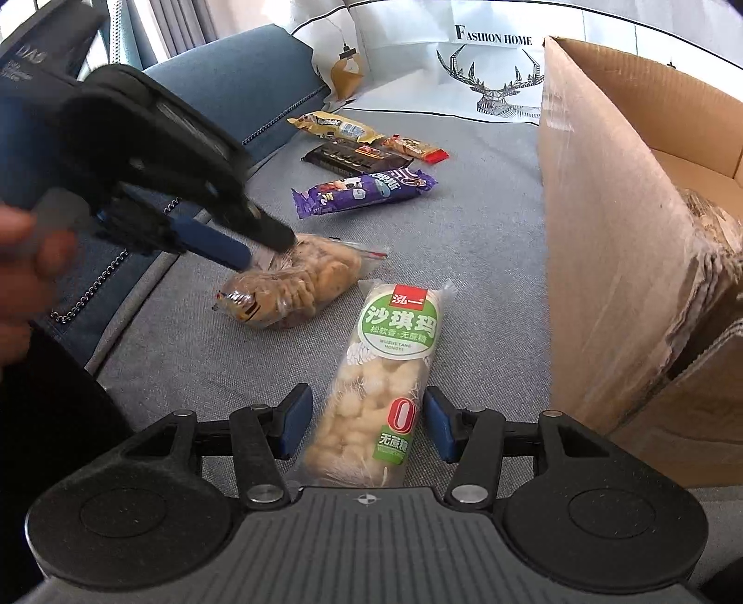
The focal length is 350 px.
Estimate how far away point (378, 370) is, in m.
0.130
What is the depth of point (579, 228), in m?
0.138
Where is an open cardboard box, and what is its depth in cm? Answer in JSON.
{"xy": [617, 242], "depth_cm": 8.7}
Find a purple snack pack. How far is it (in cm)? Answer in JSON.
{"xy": [363, 193], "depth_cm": 25.5}
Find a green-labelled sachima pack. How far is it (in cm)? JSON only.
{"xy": [381, 376], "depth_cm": 12.9}
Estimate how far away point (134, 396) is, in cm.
19.5
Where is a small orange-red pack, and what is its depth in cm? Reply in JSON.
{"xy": [416, 147], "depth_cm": 31.9}
